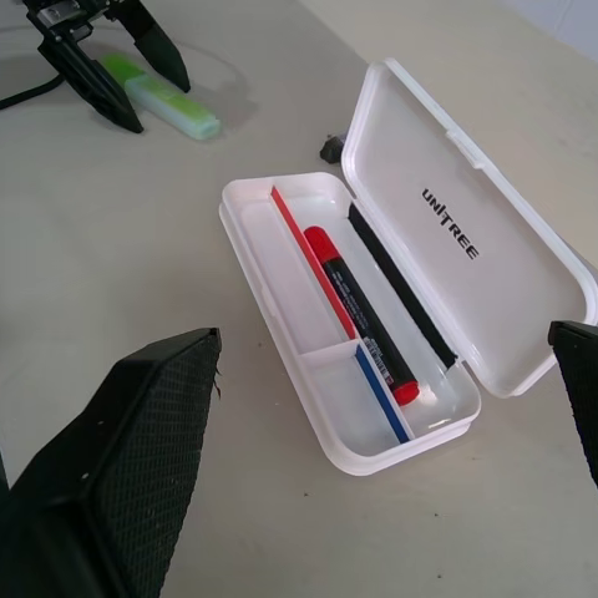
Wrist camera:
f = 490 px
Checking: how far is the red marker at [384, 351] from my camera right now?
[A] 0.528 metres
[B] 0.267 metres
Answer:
B
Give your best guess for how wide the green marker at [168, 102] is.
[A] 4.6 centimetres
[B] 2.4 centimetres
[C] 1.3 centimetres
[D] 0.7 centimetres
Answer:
B
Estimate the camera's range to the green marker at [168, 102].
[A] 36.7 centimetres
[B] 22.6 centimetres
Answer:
A
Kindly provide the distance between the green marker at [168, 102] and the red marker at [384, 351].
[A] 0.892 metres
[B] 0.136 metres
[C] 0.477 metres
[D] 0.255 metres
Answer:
D
